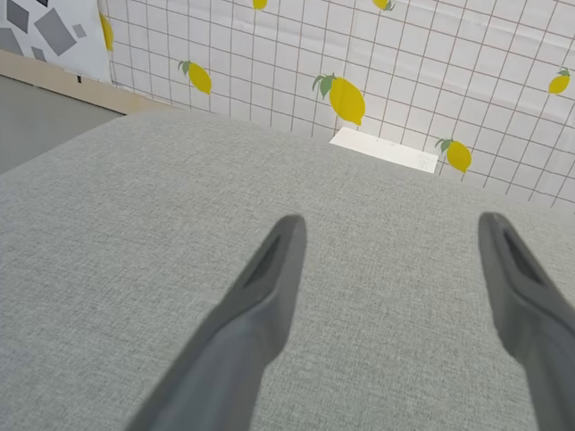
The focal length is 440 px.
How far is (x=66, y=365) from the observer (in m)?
0.220

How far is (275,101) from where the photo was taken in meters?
0.977

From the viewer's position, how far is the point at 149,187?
34.0cm

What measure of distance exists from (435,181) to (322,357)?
22.7 cm

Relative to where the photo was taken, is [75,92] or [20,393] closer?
[20,393]

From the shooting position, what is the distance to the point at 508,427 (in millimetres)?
192

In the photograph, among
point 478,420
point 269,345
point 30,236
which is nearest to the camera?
point 269,345

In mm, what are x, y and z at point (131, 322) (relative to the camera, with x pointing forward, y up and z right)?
(239, -53, -76)

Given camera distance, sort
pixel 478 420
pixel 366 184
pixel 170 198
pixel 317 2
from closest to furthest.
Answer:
pixel 478 420, pixel 170 198, pixel 366 184, pixel 317 2

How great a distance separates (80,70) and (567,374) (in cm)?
128.2

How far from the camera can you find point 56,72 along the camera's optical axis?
1198 millimetres

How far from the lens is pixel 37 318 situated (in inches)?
9.58

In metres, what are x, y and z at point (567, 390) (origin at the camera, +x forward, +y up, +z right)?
(0.059, -0.027, 0.042)

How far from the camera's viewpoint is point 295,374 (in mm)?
214

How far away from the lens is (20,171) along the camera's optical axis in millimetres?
359

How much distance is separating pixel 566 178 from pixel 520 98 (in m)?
0.196

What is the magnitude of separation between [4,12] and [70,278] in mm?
1173

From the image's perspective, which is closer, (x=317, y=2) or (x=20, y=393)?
(x=20, y=393)

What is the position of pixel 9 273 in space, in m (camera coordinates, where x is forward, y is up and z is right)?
(0.269, -0.031, -0.149)

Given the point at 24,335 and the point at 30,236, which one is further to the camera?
the point at 30,236

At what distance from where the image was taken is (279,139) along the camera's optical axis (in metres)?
0.429

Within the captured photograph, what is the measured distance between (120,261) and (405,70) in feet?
2.311

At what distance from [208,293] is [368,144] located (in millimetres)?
702
